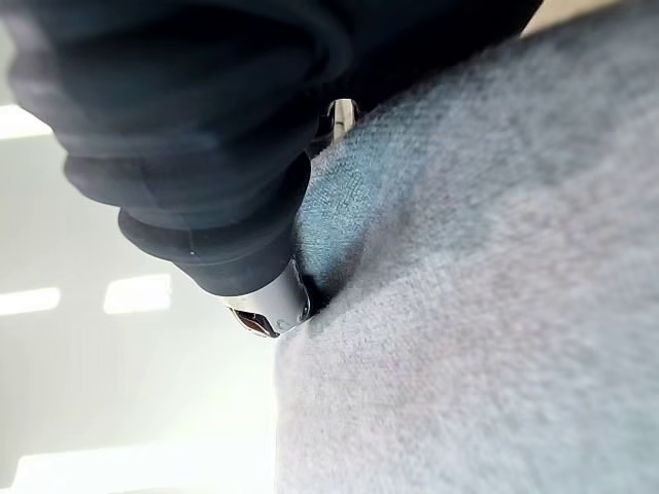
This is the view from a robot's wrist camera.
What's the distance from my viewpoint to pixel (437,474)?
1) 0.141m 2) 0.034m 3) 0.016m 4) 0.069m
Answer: 4
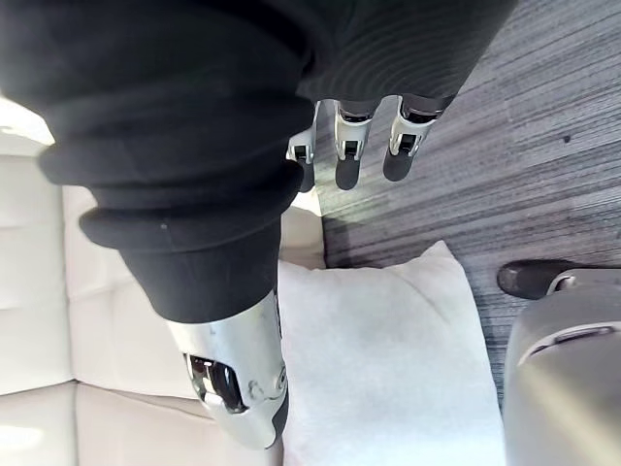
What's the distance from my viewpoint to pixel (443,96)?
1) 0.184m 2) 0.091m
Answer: 2
